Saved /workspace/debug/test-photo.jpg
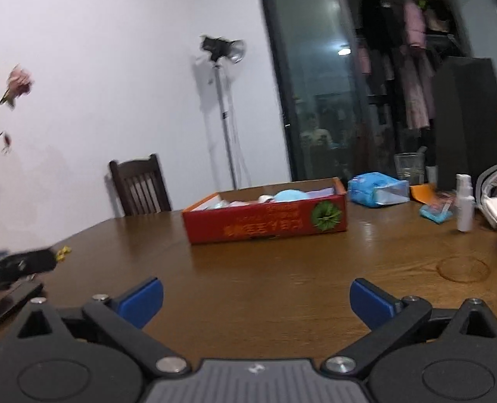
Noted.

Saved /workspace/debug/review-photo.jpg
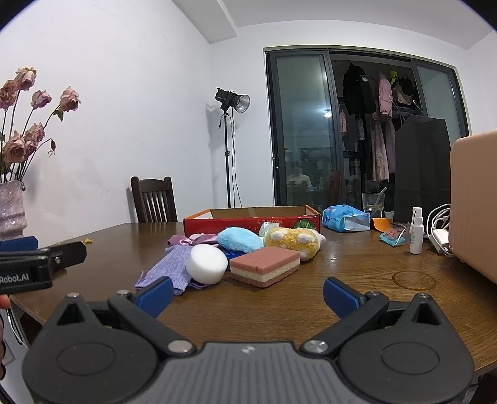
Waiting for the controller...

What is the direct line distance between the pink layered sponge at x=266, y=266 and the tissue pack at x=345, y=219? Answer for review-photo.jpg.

15.1 inches

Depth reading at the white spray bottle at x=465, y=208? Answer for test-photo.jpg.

14.8 inches

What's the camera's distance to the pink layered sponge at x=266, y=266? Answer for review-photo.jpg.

12.6 inches

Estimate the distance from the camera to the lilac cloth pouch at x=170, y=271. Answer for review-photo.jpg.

13.4 inches

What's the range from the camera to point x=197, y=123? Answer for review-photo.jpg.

73.1 inches

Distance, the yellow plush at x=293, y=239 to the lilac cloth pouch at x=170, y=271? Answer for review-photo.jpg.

8.6 inches

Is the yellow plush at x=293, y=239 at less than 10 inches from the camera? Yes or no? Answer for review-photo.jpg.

no

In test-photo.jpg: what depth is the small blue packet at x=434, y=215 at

18.2 inches

